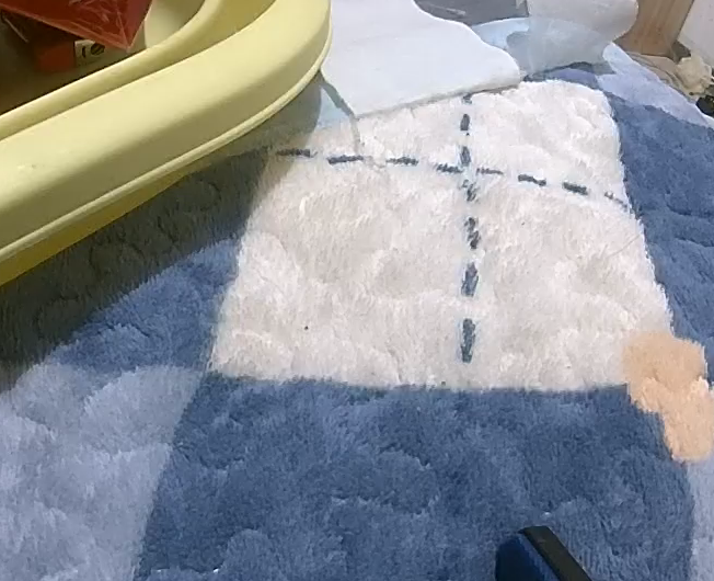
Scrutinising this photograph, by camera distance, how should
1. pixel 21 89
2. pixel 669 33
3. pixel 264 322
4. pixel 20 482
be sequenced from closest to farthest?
1. pixel 20 482
2. pixel 264 322
3. pixel 21 89
4. pixel 669 33

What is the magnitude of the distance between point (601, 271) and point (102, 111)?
0.387 feet

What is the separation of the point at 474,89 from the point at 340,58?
0.042 m

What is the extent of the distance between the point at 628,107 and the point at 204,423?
0.599 feet

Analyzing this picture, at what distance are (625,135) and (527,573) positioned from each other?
0.503ft

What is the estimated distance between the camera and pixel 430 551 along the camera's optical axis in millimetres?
107

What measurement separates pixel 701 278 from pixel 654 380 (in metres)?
0.044

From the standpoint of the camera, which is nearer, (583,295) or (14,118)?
(14,118)

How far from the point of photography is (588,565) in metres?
0.108

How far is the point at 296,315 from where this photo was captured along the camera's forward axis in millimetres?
134

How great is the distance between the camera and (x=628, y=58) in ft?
0.825

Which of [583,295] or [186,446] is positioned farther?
[583,295]

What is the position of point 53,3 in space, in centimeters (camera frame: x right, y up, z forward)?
(-6.6, 6.8, 13.3)

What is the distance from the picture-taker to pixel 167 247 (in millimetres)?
140

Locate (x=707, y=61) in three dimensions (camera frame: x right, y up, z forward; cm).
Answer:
(101.8, 64.3, 164.6)

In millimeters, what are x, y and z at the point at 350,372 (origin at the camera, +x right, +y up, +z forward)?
(-1, -15, 128)

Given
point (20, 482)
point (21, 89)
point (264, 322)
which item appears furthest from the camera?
point (21, 89)

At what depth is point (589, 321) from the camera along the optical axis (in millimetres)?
146

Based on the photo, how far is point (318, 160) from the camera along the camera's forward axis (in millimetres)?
165

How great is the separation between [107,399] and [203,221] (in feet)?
0.158

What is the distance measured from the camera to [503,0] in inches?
10.80

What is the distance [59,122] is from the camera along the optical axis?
0.111m
